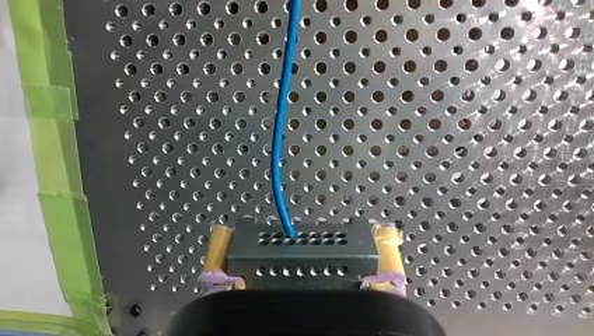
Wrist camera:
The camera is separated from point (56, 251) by 37 centimeters.
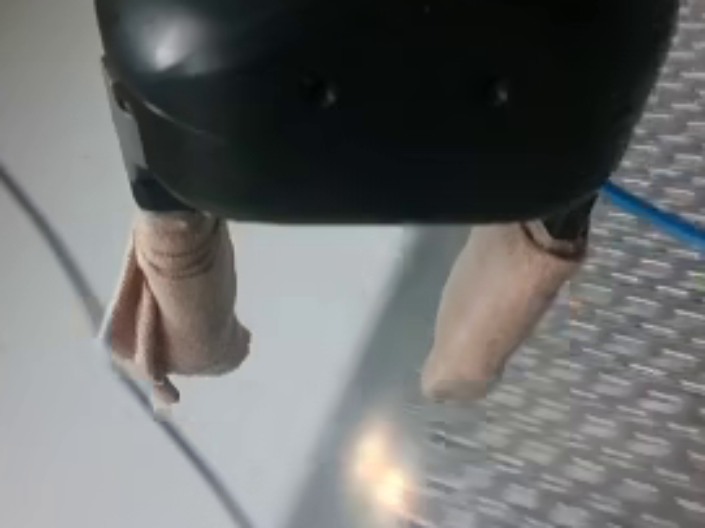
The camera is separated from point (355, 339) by 40 centimeters.
